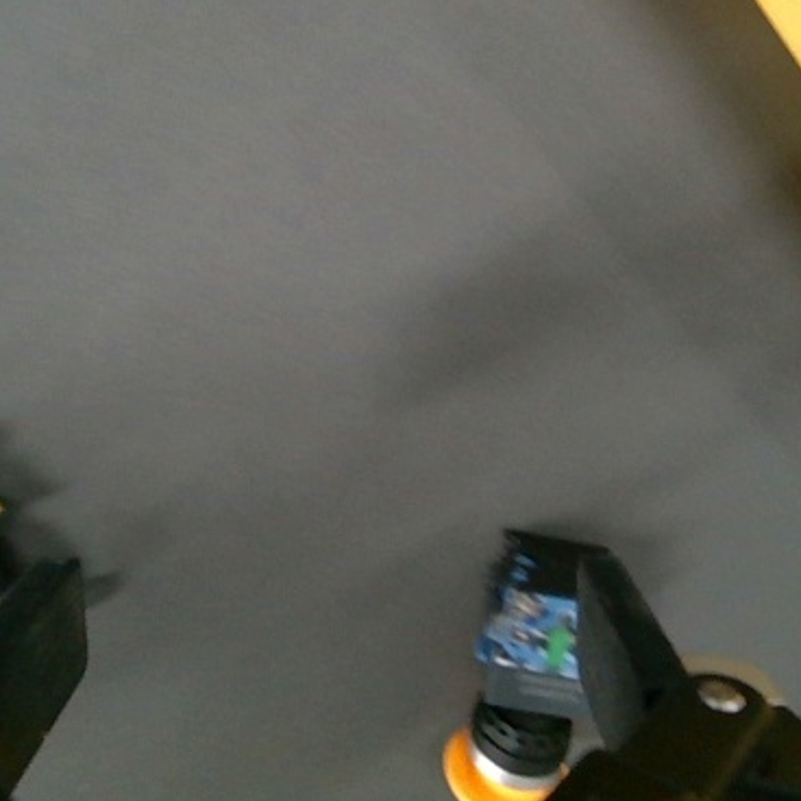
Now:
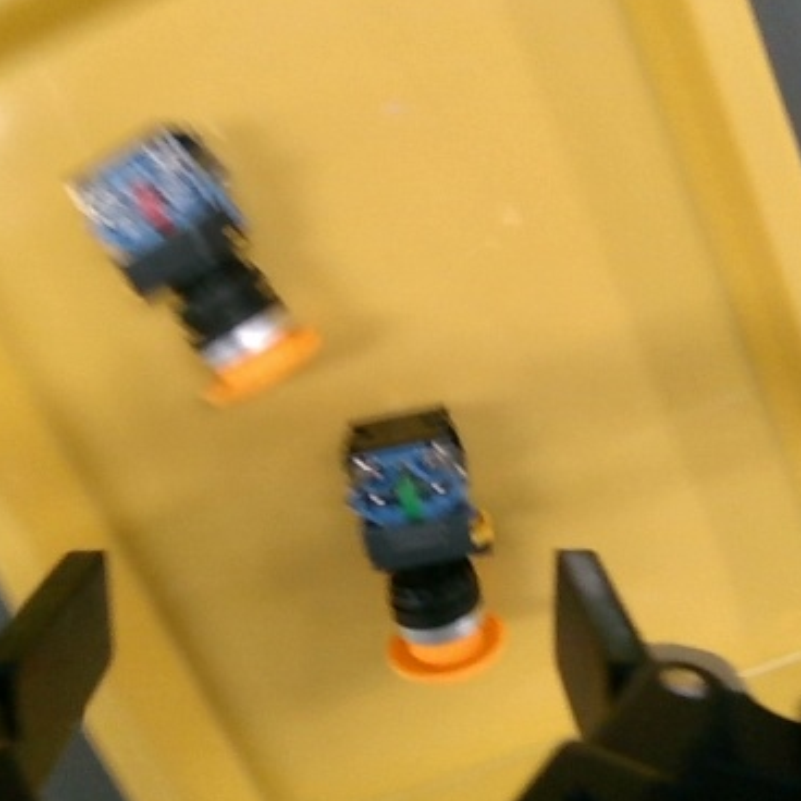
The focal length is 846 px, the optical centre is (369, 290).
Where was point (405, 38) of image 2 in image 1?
out of view
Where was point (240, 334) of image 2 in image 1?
out of view
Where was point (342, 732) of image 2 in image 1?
out of view
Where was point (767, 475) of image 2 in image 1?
out of view
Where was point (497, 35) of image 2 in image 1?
out of view
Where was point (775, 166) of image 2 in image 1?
out of view
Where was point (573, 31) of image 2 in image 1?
out of view
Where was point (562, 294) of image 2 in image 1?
out of view
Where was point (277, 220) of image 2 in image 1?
out of view
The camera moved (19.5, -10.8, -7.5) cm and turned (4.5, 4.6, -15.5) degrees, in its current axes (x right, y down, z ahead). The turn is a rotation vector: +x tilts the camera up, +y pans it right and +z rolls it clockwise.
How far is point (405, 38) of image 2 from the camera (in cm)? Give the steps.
In image 1: out of view, so can't triangulate
Depth ~ 25.0 cm
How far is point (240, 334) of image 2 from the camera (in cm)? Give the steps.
In image 1: out of view, so can't triangulate
Depth ~ 23.8 cm
